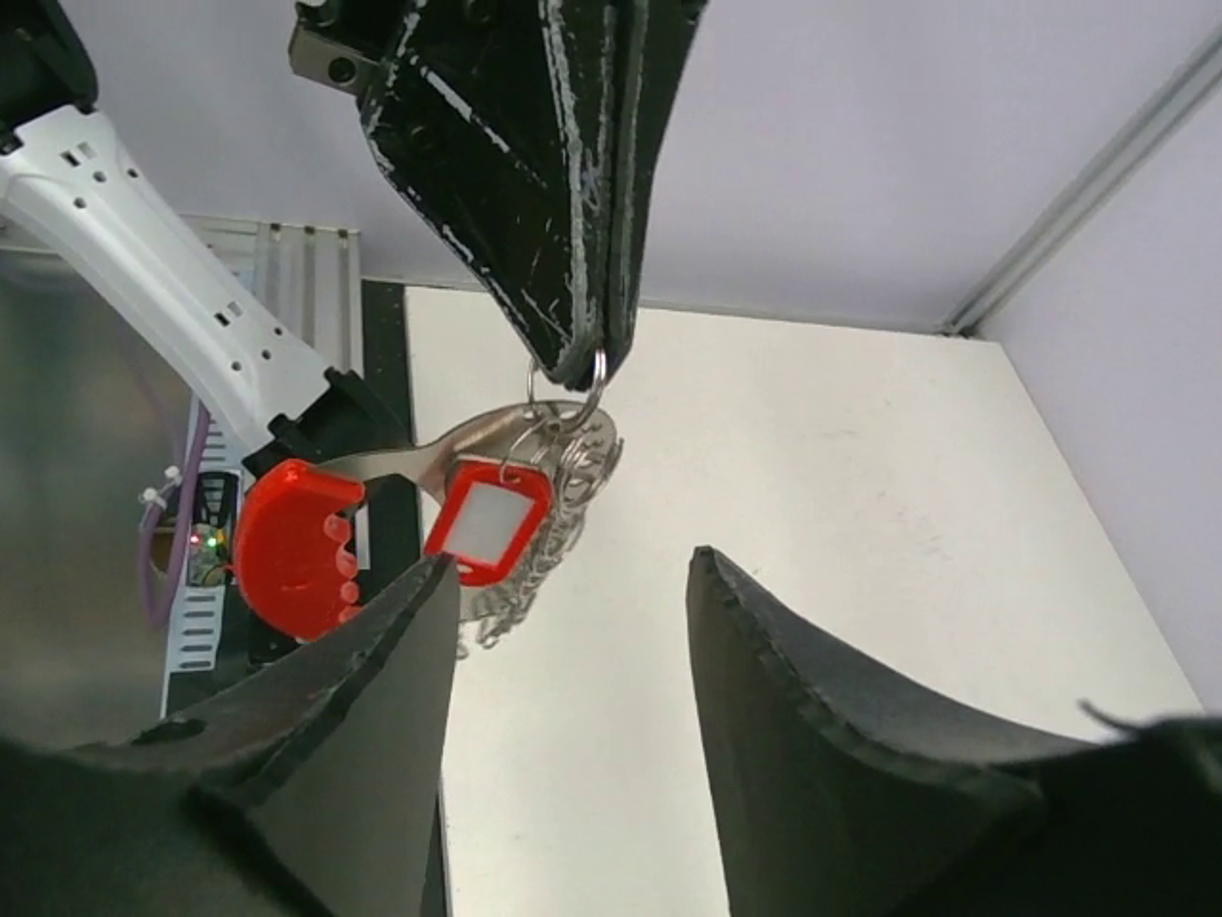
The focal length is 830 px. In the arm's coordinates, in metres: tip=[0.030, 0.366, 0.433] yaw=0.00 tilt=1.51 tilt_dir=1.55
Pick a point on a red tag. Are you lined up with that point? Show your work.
Red tag: at (501, 495)
Going straight down, the gripper lands at: (380, 902)
Offset right in the picture ≈ -0.011 m (as if seen from straight overhead; perspective puts the point's pixel right of the landing spot)
Offset up in the picture ≈ 0.021 m
Picture right, in the arm's axes = (cos(yaw), sin(yaw)) = (cos(0.00), sin(0.00)) = (1.000, 0.000)
Picture up, in the arm's axes = (-sin(yaw), cos(yaw)) = (0.000, 1.000)
Move = offset right × picture right + offset up × picture up = -0.011 × (1.000, 0.000) + 0.021 × (0.000, 1.000) = (-0.011, 0.021) m
Target = tip + move = (0.030, 0.366) + (-0.011, 0.021) = (0.019, 0.387) m
Length of the move = √((-0.011)² + 0.021²) = 0.024 m
Lined up (within 0.02 m)? 0.024 ≥ 0.02, so no
